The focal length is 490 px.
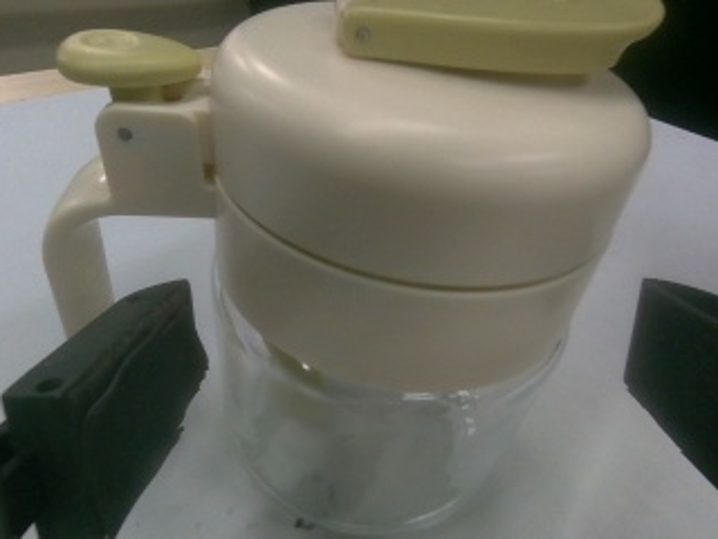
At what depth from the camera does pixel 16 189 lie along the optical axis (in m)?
0.23

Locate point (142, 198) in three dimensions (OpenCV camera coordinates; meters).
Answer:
(-0.039, -0.013, 0.087)

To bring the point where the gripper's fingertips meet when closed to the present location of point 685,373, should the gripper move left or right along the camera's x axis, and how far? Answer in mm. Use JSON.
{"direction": "right", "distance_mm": 38}

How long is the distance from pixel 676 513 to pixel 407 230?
5.96 inches

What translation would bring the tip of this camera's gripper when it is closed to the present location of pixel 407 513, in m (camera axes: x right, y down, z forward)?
(0.003, 0.061, 0.023)

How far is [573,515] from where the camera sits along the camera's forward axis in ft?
0.48

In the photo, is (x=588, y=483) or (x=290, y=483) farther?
(x=588, y=483)

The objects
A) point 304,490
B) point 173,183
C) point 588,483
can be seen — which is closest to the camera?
point 173,183

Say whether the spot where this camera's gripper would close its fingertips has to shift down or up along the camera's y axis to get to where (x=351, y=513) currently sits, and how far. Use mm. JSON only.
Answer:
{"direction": "down", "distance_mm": 60}

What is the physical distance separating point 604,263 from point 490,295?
207mm

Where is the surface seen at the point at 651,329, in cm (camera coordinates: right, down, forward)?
(4.8, 1.0, 7.9)

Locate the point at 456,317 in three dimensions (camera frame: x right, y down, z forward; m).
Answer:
(0.015, 0.007, 0.075)

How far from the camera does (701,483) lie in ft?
0.53

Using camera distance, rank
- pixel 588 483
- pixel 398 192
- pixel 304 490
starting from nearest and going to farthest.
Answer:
pixel 398 192
pixel 304 490
pixel 588 483

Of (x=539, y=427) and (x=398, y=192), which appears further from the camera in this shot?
(x=539, y=427)

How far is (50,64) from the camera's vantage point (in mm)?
1252

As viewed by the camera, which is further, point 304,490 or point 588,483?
point 588,483

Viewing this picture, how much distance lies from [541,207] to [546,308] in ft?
0.07

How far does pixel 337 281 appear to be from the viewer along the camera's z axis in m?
0.07

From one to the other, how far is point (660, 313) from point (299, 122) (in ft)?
0.21

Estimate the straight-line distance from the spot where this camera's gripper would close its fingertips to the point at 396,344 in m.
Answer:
0.04

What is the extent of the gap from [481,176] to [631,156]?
29 mm

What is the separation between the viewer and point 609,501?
0.500 ft

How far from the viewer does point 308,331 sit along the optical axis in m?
0.08

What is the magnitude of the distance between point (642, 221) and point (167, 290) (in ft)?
0.95

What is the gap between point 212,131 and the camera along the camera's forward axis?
0.08 meters

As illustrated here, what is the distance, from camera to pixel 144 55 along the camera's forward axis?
0.258 feet
